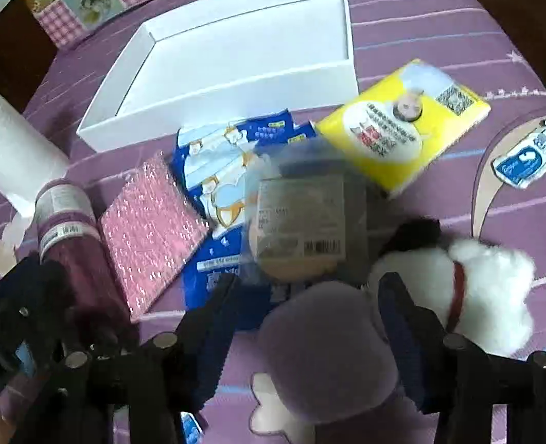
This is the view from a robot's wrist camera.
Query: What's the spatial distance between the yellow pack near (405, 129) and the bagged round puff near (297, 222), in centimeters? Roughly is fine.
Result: approx. 8 centimeters
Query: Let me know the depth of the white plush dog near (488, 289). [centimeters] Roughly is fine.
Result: approx. 11 centimeters
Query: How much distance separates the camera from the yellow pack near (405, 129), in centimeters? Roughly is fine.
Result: approx. 17 centimeters
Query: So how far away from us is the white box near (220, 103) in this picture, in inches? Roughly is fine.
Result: approx. 9 inches
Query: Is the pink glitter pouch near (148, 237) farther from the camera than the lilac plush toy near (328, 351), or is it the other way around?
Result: the pink glitter pouch
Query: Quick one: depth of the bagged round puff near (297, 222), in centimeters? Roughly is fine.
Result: approx. 17 centimeters
